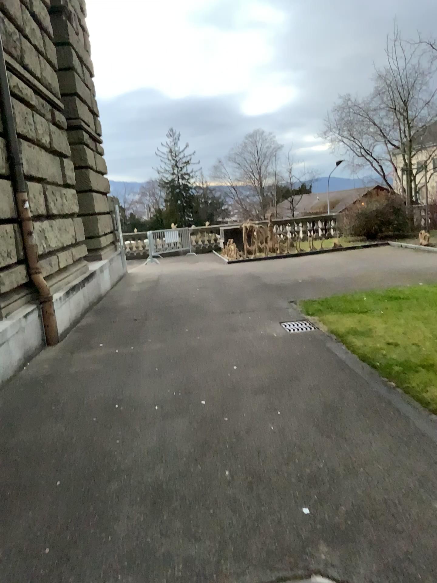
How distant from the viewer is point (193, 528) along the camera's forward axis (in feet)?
7.86

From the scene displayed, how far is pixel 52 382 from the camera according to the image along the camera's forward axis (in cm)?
467

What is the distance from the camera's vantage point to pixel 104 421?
146 inches

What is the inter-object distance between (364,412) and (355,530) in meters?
1.37

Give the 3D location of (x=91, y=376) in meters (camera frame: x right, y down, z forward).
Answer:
(-1.25, 0.90, 4.80)

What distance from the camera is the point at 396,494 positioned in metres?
2.56

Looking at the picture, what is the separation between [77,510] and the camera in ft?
8.50

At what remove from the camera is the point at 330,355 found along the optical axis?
4.97 m

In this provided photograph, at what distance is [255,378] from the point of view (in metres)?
4.48

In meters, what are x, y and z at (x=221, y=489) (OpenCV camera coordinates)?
(0.02, 1.15, 2.72)

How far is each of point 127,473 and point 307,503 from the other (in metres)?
1.09

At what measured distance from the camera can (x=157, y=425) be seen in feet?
11.8

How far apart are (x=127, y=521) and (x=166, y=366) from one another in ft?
8.22

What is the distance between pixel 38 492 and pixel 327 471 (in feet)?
5.49

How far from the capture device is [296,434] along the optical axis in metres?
3.31

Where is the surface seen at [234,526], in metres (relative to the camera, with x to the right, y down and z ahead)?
(0.08, 1.19, 2.39)
